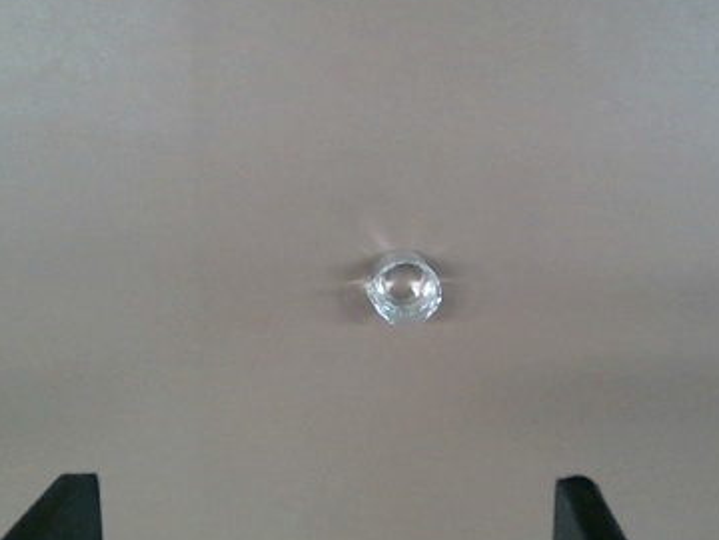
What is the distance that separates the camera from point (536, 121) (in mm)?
581

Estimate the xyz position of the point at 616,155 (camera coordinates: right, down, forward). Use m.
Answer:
(0.198, -0.089, 0.585)

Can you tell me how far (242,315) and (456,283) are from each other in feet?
0.552

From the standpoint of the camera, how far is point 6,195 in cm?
59.3

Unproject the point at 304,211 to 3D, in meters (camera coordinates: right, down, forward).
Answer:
(-0.042, -0.046, 0.594)

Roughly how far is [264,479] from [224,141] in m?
0.271

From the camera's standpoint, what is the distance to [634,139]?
583mm

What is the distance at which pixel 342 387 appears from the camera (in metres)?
0.621

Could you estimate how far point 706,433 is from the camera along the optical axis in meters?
0.626

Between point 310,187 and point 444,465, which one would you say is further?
point 444,465

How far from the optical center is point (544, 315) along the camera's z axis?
1.997ft

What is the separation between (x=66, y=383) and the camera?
621 millimetres

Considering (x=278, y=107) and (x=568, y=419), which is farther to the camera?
(x=568, y=419)

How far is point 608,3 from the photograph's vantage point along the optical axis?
1.849ft

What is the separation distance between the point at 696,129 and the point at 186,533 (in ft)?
1.692

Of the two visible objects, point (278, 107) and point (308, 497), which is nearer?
point (278, 107)

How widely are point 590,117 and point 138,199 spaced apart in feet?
1.151

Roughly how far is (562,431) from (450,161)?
23.5 cm

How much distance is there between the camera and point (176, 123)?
0.582 m

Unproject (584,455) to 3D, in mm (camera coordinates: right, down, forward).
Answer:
(182, 149, 630)

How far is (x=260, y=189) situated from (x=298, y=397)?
0.167m
